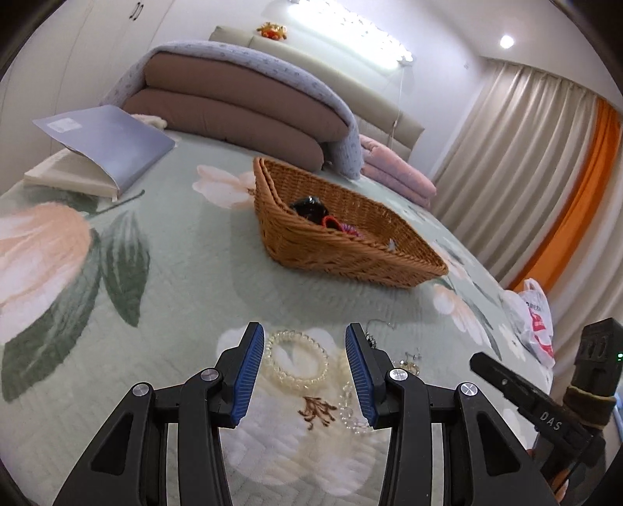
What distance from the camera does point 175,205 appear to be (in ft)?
0.79

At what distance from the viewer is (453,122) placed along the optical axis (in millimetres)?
1837

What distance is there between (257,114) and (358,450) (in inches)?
27.81

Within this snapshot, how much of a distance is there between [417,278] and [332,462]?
268 millimetres

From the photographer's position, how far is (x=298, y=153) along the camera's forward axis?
639mm

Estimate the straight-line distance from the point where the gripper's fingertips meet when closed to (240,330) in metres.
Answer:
0.06

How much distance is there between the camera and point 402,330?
0.834 ft

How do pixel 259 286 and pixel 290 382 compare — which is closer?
pixel 290 382

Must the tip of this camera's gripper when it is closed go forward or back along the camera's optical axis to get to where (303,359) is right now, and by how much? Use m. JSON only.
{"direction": "forward", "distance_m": 0.039}

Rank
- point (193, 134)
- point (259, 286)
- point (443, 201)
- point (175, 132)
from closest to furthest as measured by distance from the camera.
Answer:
point (259, 286), point (175, 132), point (193, 134), point (443, 201)

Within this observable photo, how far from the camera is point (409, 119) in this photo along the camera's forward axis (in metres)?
1.68

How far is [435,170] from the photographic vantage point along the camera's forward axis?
2147mm

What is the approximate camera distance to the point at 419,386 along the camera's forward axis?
6.9 cm

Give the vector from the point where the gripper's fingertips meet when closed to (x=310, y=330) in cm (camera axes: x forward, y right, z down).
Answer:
(6.6, 0.3, 1.9)

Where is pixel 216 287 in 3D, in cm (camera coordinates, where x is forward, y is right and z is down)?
(18.4, -7.3, 1.7)

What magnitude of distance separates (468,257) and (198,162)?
3.873ft

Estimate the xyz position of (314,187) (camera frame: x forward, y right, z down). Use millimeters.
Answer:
(358, 11, -122)

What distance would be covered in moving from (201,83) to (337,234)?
22.48 inches

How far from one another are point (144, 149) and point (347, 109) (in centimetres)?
59.7

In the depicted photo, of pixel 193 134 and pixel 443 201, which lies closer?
pixel 193 134

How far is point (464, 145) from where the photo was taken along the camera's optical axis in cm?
176.2

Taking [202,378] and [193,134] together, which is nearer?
[202,378]

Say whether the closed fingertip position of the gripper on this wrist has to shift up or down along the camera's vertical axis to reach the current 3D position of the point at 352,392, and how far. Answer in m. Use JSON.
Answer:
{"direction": "down", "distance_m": 0.062}

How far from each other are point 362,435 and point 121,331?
0.578ft

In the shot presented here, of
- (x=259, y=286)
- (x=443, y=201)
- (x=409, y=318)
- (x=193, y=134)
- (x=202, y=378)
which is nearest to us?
(x=202, y=378)

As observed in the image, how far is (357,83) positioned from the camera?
55.76 inches

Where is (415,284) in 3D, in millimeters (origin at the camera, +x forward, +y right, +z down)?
(333, 162, 27)
